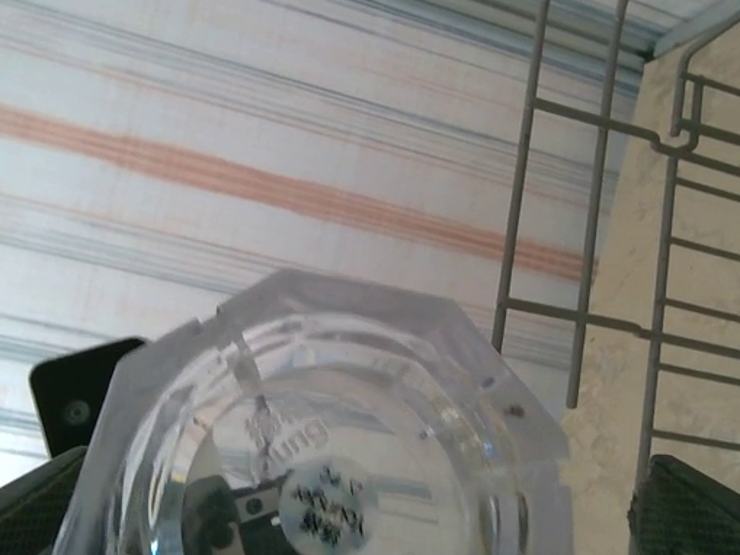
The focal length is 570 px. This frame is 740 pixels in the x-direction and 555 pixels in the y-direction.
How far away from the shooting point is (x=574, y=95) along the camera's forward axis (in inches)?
26.19

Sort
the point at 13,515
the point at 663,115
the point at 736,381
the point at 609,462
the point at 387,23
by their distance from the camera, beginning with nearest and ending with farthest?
1. the point at 13,515
2. the point at 736,381
3. the point at 609,462
4. the point at 663,115
5. the point at 387,23

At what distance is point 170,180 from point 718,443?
54.5 cm

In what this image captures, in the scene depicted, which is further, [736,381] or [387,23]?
[387,23]

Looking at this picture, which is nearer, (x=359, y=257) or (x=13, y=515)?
(x=13, y=515)

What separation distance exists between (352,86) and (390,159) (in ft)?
0.289

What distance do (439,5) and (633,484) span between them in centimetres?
51.7

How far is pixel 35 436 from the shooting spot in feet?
1.928

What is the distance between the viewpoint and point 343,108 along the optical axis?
627 mm

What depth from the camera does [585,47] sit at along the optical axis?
2.125ft

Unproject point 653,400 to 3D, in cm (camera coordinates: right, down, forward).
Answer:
(12.5, 5.4, 25.0)

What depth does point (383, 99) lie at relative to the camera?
0.632 m

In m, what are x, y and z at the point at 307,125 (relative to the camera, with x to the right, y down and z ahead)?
(-0.068, -0.164, 0.622)

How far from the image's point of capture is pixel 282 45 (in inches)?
24.14

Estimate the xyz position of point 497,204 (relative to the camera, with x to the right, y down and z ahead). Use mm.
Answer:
(147, -84, 658)

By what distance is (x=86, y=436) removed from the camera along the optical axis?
0.197 metres

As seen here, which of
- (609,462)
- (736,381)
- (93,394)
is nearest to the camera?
(93,394)

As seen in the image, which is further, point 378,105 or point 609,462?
point 378,105

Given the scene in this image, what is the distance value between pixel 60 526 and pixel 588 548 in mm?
548

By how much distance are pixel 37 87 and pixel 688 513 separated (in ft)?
2.189

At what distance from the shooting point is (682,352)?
1.520ft

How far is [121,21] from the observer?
1.929 ft

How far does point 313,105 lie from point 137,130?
7.30 inches
